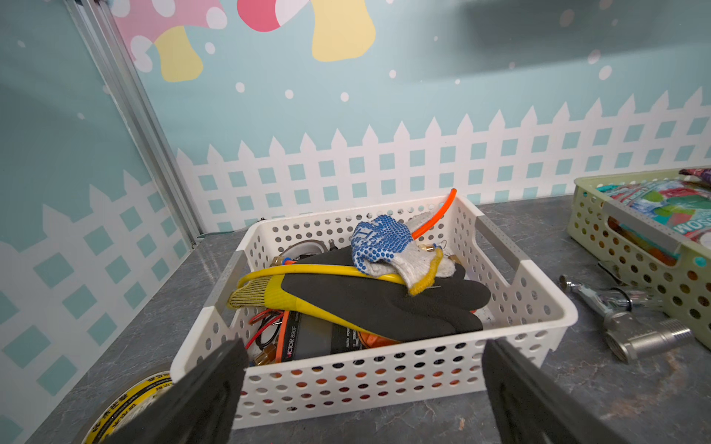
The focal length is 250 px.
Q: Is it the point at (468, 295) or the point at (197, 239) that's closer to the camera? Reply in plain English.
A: Pretty sure it's the point at (468, 295).
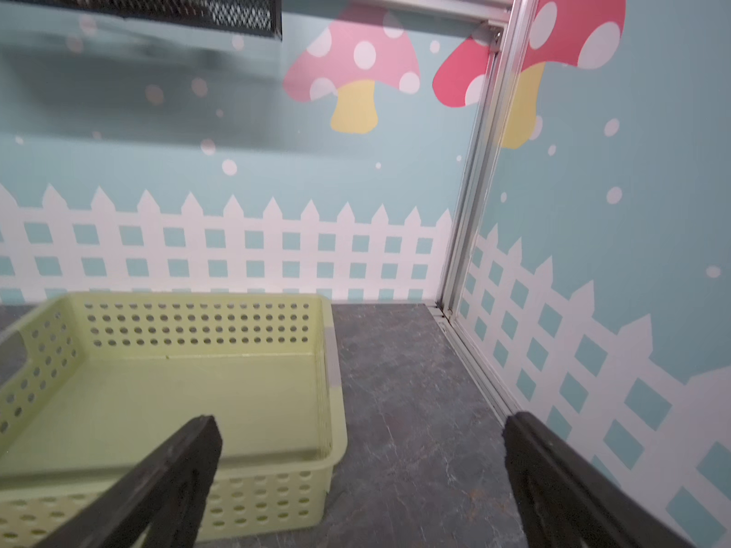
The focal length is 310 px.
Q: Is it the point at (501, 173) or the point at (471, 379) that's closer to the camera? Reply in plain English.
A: Pretty sure it's the point at (471, 379).
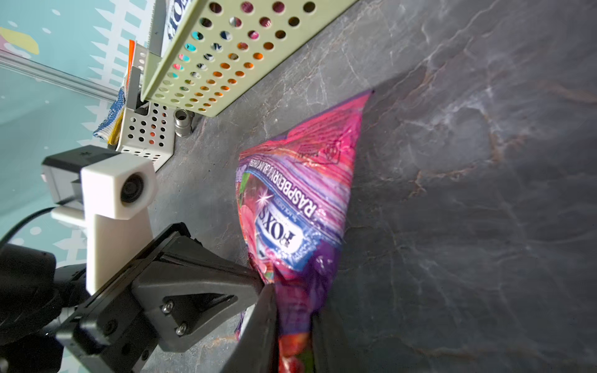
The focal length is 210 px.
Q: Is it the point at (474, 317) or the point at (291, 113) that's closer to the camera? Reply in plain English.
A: Pretty sure it's the point at (474, 317).
